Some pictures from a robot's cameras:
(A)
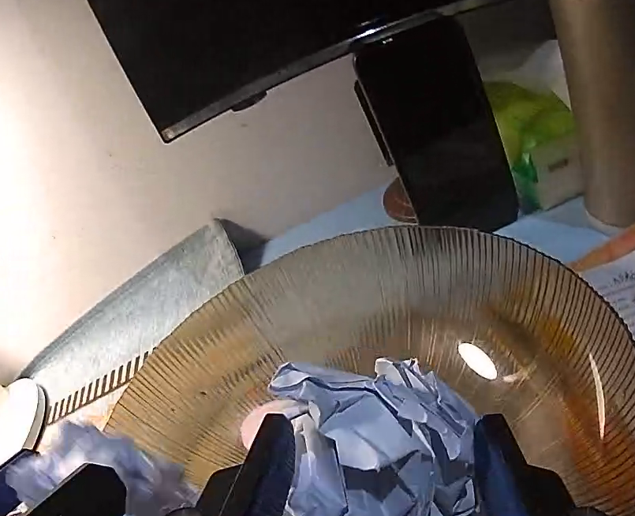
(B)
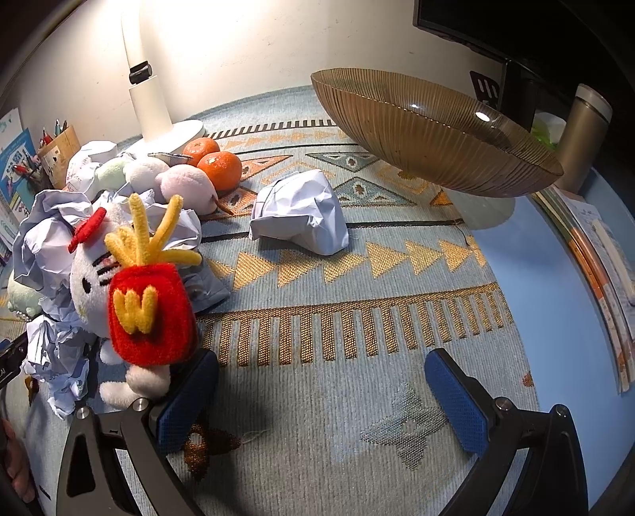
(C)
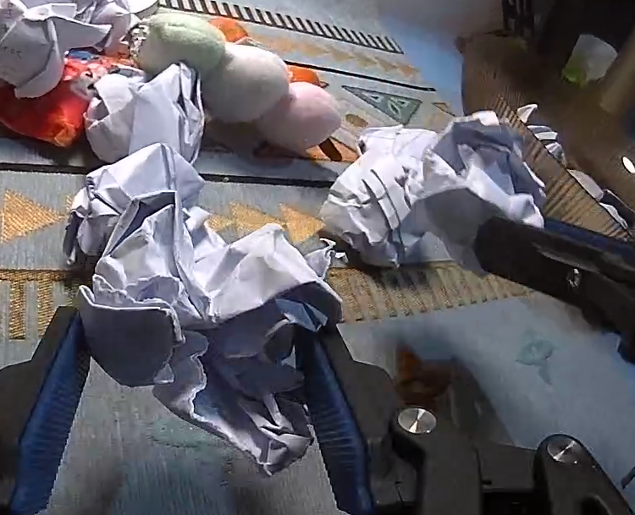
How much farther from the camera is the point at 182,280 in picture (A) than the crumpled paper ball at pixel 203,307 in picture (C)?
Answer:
0.366 meters
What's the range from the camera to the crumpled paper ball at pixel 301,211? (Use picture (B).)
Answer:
about 0.132 meters
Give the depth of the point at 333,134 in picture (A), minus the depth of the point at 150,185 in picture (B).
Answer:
0.318 meters
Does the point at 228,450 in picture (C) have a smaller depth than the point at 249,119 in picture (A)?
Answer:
yes
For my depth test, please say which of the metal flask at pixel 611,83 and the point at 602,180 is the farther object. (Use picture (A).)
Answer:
the point at 602,180
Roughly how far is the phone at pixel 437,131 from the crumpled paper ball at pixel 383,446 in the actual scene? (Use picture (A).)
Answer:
about 0.265 meters
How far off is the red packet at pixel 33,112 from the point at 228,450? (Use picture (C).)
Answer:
about 0.172 meters
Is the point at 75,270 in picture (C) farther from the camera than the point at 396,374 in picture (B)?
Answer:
yes
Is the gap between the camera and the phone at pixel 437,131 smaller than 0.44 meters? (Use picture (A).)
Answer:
yes
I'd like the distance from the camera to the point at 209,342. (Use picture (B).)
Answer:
about 0.117 meters
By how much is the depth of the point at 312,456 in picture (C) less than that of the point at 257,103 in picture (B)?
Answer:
0.117 meters
